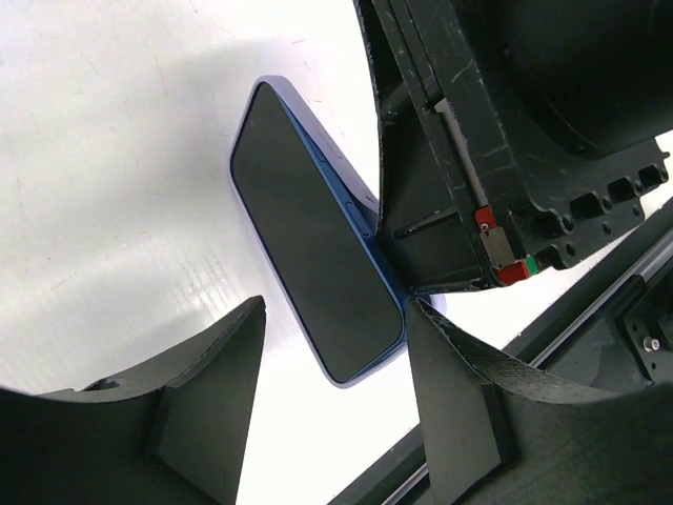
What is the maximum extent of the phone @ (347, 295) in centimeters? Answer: From one end to the other, the phone @ (347, 295) is roughly 13.7 cm.
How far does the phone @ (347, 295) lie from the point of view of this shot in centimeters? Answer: From the lens, the phone @ (347, 295) is about 17.8 cm away.
